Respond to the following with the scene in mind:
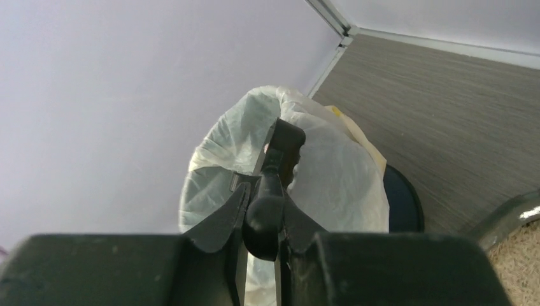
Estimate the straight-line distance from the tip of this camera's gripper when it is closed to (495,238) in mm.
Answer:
239

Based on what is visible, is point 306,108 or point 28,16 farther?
point 28,16

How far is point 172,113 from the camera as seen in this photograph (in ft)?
2.178

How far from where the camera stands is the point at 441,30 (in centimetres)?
45.9

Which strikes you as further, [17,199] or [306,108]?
[17,199]

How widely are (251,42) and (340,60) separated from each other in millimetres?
217

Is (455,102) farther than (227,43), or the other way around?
(227,43)

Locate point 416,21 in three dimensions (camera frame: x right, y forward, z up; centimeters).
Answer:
(26.6, 48.6, 24.1)

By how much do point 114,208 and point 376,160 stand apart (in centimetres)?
68.6

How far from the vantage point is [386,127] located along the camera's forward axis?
0.494m

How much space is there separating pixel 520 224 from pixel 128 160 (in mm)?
716

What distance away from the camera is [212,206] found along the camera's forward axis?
394 mm

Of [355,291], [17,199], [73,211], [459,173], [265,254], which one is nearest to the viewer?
[355,291]

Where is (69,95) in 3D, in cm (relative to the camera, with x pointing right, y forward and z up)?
(-40.5, 56.0, 12.6)

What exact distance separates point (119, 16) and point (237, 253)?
606 mm

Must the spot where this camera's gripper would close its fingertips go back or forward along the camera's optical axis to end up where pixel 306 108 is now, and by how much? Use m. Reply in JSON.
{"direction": "forward", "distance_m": 0.132}

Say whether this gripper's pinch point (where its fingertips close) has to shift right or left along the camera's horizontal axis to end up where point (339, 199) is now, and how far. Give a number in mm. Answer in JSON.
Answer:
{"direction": "right", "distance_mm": 72}

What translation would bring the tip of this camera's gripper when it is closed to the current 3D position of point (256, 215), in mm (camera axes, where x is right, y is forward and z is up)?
(-1, -52, -3)

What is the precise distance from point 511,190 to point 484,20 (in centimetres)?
23.4

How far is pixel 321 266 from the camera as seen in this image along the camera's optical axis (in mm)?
34

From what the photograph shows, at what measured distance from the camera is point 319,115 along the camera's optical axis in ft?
0.953

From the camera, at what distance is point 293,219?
0.308ft

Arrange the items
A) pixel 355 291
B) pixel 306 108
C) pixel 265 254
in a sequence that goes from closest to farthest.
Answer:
pixel 355 291 → pixel 265 254 → pixel 306 108

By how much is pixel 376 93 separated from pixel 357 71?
91 mm

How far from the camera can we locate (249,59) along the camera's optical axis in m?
0.672

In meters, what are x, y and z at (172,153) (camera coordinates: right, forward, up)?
(-0.245, 0.714, 0.009)

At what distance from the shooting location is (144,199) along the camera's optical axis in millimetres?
747
